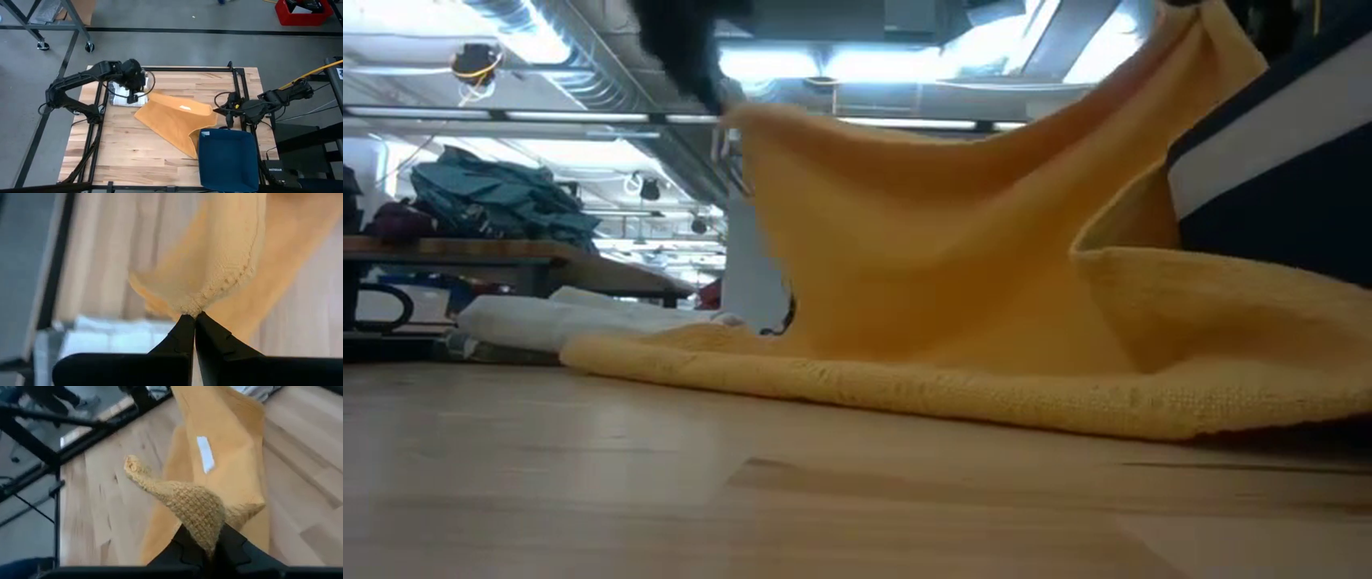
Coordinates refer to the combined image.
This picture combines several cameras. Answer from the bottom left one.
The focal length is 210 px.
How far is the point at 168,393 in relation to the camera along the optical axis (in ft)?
2.309

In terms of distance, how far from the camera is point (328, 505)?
1.082ft

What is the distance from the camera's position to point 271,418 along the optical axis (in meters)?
0.487

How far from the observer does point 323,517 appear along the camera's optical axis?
0.322 metres

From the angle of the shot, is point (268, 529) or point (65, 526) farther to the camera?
point (65, 526)

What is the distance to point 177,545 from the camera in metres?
0.069

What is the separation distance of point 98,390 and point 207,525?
12.090 ft

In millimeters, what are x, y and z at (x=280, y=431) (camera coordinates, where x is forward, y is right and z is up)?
(456, 238, 111)

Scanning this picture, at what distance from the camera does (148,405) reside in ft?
2.357

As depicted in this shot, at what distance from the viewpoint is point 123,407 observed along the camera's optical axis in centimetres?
80.1

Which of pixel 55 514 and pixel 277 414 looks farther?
pixel 55 514

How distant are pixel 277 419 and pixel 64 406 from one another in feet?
10.045

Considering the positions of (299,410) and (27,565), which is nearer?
(299,410)

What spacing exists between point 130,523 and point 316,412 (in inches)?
18.57

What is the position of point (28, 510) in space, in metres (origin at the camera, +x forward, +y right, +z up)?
(2.009, -1.308, -0.259)

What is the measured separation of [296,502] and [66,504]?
574 mm

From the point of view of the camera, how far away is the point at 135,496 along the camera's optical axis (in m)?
0.522
